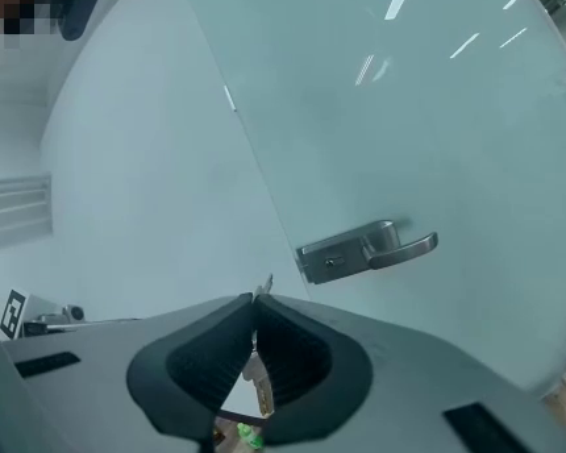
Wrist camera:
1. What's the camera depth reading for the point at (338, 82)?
11.2 inches or so.
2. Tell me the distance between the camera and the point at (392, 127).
I'd say 11.3 inches.
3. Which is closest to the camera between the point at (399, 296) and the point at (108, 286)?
The closer one is the point at (399, 296).
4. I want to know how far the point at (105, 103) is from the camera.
It's roughly 22.3 inches from the lens.
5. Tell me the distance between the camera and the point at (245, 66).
Maybe 11.9 inches.
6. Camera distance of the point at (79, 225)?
That's 30.1 inches.
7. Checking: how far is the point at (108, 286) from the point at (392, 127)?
Best guess: 47.5 inches.
